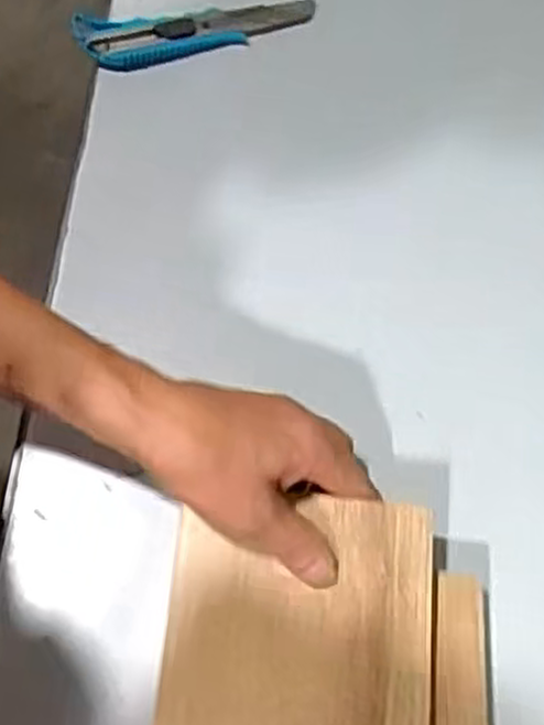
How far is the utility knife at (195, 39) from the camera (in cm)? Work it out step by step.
Opposite edges: (73, 36), (312, 21)
Real size across the view ≈ 18.1 cm
Size in the image = sqrt((312 - 73)^2 + (36 - 21)^2) = 239 px
Focal length ≈ 840 px
Depth = focal length * real size / size in the image = 840 * 18.1 / 239 = 63.6 cm
